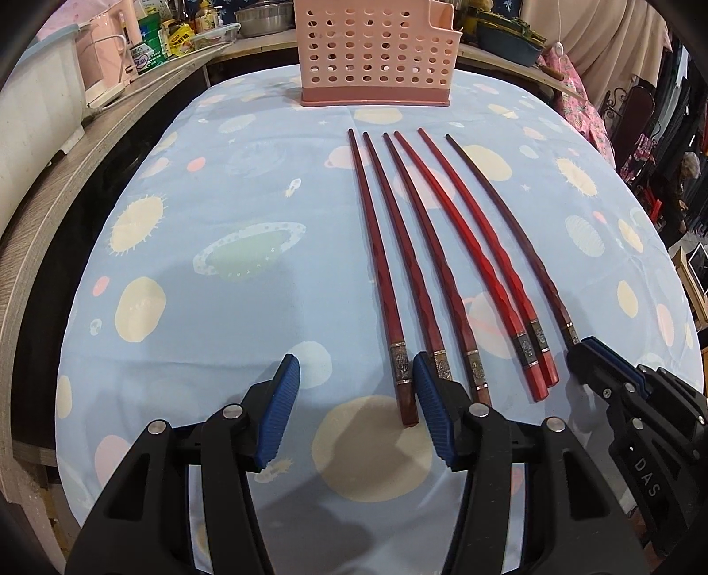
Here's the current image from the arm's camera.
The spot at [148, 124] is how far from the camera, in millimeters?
Its depth is about 255 mm.
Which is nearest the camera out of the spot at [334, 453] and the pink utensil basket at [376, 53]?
Going with the spot at [334, 453].
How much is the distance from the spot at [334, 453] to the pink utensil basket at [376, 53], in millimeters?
About 341 mm.
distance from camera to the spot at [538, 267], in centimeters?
Depth: 15.4 cm.
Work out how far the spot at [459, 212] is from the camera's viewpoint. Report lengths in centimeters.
The depth is 17.1 cm.
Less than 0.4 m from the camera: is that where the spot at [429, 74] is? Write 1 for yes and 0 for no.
1
